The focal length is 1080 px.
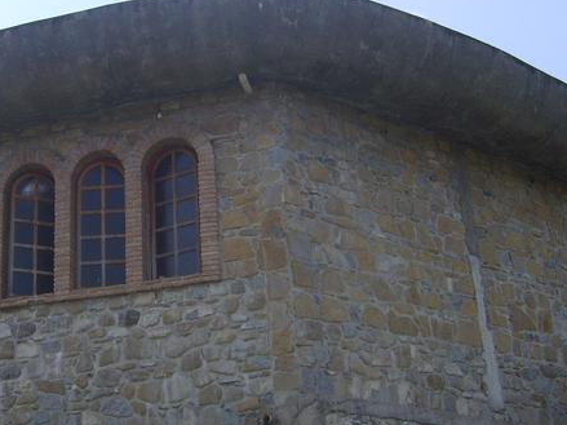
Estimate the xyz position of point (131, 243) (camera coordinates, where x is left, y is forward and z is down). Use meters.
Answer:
(1.71, 11.96, 0.35)

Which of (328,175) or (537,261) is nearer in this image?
(328,175)

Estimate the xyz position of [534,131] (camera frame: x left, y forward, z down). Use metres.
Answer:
(-3.17, 13.96, -1.03)

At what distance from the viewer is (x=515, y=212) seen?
47.4ft

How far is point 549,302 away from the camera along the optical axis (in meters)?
14.3

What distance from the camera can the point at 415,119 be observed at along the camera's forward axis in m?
13.3

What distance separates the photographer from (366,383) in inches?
452

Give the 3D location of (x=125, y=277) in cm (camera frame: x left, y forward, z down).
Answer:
(176, 1194, 72)

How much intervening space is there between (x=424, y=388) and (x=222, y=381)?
240 cm

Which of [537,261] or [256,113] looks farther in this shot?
[537,261]

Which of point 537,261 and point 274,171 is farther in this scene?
point 537,261

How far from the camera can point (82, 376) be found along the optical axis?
455 inches

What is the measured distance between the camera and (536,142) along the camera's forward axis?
46.5 feet

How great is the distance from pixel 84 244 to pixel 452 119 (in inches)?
185

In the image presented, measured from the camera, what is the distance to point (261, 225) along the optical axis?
38.1ft

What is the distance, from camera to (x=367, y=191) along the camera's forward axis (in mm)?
12573

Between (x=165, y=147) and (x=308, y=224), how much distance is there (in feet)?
6.52

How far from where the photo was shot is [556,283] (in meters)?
14.6

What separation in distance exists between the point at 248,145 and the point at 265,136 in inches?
8.3

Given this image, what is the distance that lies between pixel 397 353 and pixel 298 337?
4.66 ft

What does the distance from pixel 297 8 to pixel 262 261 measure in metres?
2.79
